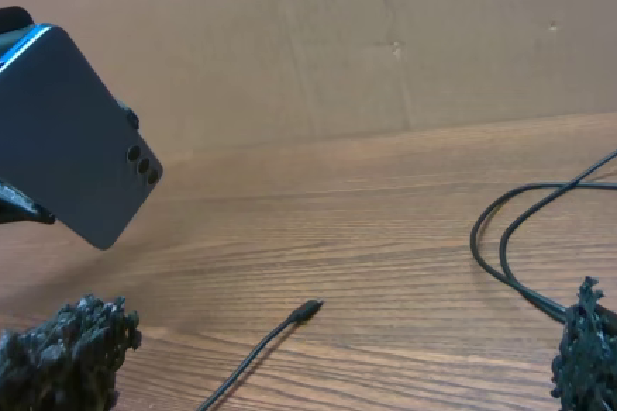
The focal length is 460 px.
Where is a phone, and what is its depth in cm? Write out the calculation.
Location: (35, 121)
Edge pixels: (17, 189), (102, 82)
Apparent size = sqrt((102 - 17)^2 + (189 - 82)^2) = 137 px
Real size ≈ 7.6 cm
Depth = focal length * real size / apparent size = 460 * 7.6 / 137 = 25.5 cm
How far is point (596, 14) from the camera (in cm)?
51.8
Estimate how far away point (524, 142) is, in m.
0.538
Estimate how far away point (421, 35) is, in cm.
58.9
